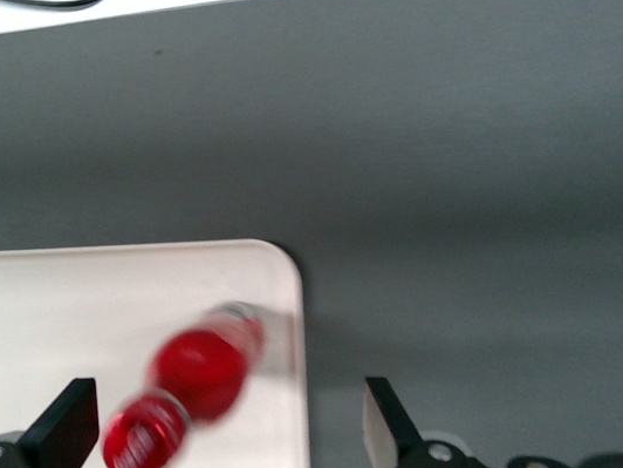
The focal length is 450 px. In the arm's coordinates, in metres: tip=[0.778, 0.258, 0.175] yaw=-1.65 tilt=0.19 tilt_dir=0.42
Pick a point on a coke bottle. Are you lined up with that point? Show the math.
Coke bottle: pixel (187, 390)
Going straight down, the gripper lands at: (265, 313)
Gap right in the picture ≈ -0.025 m
Gap up in the picture ≈ -0.015 m
Picture right, in the arm's axes = (cos(yaw), sin(yaw)) = (cos(-1.65), sin(-1.65)) = (-0.079, -0.997)
Picture up, in the arm's axes = (-sin(yaw), cos(yaw)) = (0.997, -0.079)
Move = gap right * picture right + gap up * picture up = -0.025 * (-0.079, -0.997) + (-0.015) * (0.997, -0.079) = (-0.013, 0.026) m
New position = tip + move = (0.778, 0.258) + (-0.013, 0.026) = (0.765, 0.284) m
Length of the move = sqrt((-0.013)^2 + 0.026^2) = 0.029 m
Lined up (within 0.02 m)? 0.029 >= 0.02, so no
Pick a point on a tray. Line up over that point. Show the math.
Tray: pixel (15, 338)
Going straight down, the gripper lands at: (265, 313)
Gap right in the picture ≈ -0.198 m
Gap up in the picture ≈ -0.019 m
Picture right, in the arm's axes = (cos(yaw), sin(yaw)) = (cos(-1.65), sin(-1.65)) = (-0.079, -0.997)
Picture up, in the arm's axes = (-sin(yaw), cos(yaw)) = (0.997, -0.079)
Move = gap right * picture right + gap up * picture up = -0.198 * (-0.079, -0.997) + (-0.019) * (0.997, -0.079) = (-0.003, 0.199) m
New position = tip + move = (0.778, 0.258) + (-0.003, 0.199) = (0.775, 0.457) m
Length of the move = sqrt((-0.003)^2 + 0.199^2) = 0.199 m
Lined up to begin with (within 0.02 m)? 0.199 >= 0.02, so no
